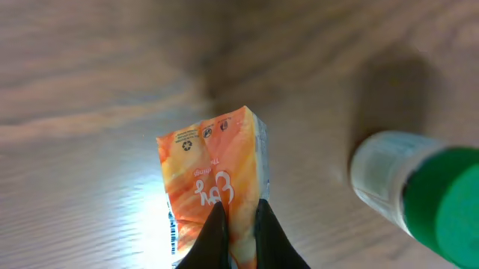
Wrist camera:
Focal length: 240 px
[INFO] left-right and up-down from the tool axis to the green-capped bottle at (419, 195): Right: 11 centimetres, down: 2 centimetres.
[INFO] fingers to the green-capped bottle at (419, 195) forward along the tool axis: 4 centimetres.
